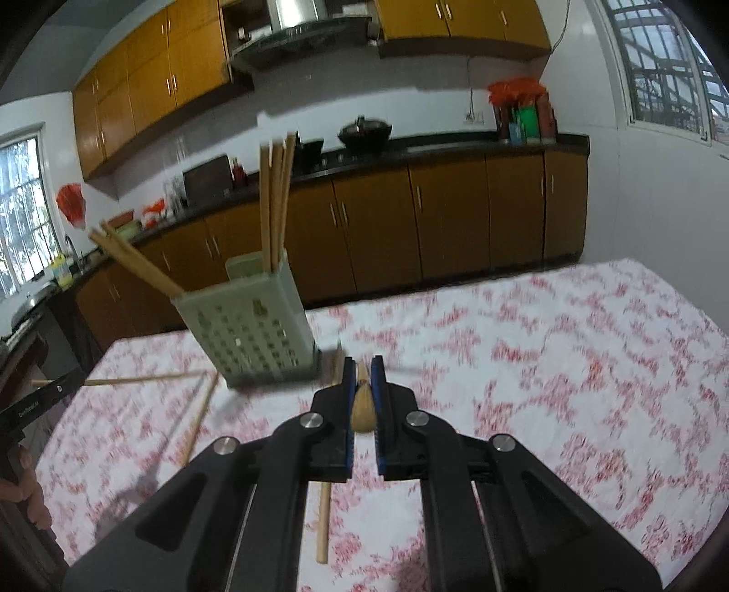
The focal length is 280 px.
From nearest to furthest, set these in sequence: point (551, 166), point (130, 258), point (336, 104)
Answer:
point (130, 258)
point (551, 166)
point (336, 104)

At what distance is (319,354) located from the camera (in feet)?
1.154

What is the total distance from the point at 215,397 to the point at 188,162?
214.1cm

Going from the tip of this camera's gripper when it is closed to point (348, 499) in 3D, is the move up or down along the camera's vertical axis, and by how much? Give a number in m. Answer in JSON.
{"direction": "down", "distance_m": 0.130}

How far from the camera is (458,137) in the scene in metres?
1.627

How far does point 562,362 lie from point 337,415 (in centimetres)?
29.5

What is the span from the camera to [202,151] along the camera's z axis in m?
1.652

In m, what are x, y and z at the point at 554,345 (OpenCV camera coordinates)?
(0.233, 0.059, 0.279)

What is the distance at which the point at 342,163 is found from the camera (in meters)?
1.338

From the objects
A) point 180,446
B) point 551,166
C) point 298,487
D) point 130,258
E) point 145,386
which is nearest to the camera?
point 298,487

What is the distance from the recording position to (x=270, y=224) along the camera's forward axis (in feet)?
0.687

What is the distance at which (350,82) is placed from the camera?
1459mm

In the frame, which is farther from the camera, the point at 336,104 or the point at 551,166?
the point at 336,104

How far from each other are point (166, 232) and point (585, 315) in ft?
6.292

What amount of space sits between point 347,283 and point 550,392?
4.596 feet

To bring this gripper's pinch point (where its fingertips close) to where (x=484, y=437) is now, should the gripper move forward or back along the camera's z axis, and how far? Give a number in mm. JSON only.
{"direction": "forward", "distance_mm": 81}

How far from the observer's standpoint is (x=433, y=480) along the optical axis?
52 millimetres

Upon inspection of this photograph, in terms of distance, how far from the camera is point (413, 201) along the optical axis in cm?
134.5

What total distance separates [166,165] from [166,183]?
213mm

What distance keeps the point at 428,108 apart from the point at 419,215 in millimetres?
885

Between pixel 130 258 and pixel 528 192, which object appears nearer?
pixel 130 258

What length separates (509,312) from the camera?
35.2 cm

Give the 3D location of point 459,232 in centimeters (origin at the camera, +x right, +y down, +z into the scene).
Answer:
(52.4, -34.8, 142.6)

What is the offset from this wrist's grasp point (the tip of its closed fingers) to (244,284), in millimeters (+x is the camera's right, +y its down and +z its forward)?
(-110, -48, 115)

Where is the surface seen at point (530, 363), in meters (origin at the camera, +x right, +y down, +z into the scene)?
(0.189, 0.075, 0.268)

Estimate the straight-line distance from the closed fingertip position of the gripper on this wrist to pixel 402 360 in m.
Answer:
0.200

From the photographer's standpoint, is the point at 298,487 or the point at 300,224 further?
the point at 300,224
